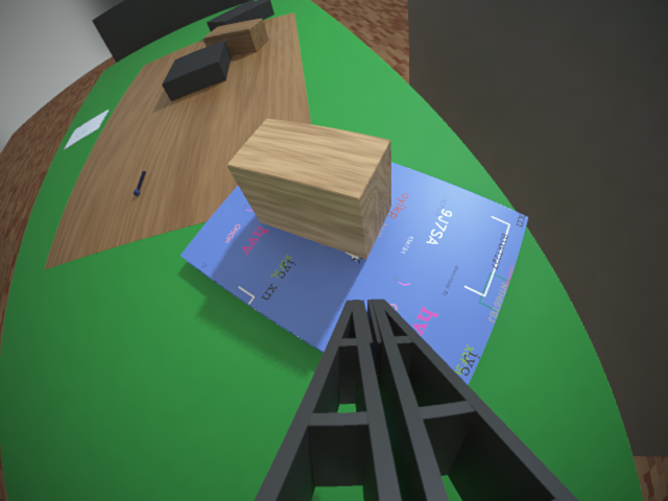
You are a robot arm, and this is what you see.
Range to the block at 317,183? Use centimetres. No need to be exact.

The camera is 13 centimetres from the block at 317,183.

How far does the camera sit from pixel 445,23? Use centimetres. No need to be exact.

Looks like 56 centimetres.

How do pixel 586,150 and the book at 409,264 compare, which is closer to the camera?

That would be the book at 409,264.

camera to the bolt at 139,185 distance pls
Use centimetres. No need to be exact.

Somewhere near 25 centimetres.

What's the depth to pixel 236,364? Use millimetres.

Estimated at 162 millimetres.

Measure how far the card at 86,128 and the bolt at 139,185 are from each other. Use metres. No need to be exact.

I'd say 0.28 metres.

